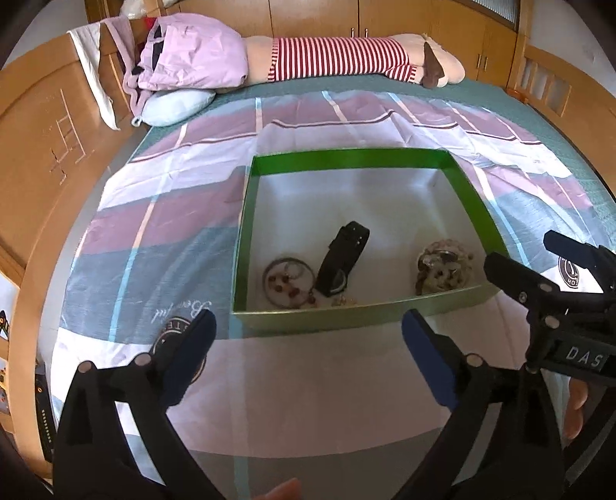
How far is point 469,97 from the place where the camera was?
2.065ft

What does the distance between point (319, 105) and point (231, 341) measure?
548mm

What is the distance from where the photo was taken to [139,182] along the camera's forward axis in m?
0.406

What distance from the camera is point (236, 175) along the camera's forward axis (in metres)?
0.350

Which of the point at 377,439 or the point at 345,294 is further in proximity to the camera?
the point at 345,294

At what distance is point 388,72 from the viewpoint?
676 mm

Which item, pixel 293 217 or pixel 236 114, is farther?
pixel 236 114

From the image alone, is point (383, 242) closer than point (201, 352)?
No

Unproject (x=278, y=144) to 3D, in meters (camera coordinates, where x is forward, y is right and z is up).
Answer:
(0.419, -0.055, 0.191)

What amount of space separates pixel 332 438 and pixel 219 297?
0.195 m

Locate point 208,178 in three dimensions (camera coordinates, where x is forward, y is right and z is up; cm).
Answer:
(38.3, -17.6, 11.8)

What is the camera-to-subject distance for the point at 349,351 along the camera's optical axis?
216mm

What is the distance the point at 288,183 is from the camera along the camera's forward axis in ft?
1.058

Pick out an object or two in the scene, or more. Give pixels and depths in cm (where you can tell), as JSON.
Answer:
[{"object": "shallow green box", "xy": [347, 158], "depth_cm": 29.2}, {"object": "wooden headboard", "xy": [42, 127]}, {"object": "black wristwatch", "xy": [343, 258], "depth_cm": 21.6}]

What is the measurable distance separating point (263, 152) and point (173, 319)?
1.018ft

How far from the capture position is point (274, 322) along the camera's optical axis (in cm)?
19.5

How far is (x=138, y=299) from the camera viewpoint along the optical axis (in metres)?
0.255

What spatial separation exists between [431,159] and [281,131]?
0.298 meters
